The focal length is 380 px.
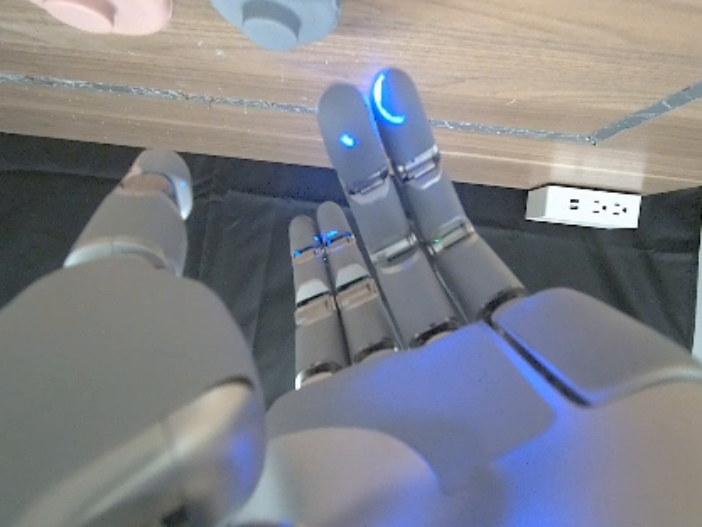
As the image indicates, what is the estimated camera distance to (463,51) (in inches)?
8.58

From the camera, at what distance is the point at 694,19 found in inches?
6.54

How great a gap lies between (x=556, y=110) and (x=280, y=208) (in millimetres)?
425

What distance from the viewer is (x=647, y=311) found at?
22.29 inches

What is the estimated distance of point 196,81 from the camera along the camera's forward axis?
0.314m

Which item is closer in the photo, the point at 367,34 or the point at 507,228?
the point at 367,34

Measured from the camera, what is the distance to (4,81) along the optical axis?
37.0 centimetres

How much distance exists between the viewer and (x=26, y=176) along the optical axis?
2.069ft

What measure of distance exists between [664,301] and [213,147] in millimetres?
708

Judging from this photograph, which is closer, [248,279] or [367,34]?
[367,34]

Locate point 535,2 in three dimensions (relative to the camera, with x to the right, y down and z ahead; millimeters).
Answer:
(85, -109, 169)

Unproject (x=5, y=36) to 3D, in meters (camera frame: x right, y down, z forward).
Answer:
(-0.239, -0.145, 0.274)

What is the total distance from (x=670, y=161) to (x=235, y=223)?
0.568m

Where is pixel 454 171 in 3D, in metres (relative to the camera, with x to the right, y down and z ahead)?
(0.149, -0.120, 0.531)

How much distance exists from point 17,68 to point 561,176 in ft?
1.919

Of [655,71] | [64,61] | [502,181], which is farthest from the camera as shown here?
[502,181]

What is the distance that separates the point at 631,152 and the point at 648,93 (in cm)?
14.6

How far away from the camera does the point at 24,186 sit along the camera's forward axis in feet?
2.070

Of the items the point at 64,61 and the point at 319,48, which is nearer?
the point at 319,48

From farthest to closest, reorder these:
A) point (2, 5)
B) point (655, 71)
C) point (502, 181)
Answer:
point (502, 181) > point (2, 5) > point (655, 71)

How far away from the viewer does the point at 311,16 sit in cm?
16.9

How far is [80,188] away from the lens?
625 mm

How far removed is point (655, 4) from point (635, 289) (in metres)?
0.540
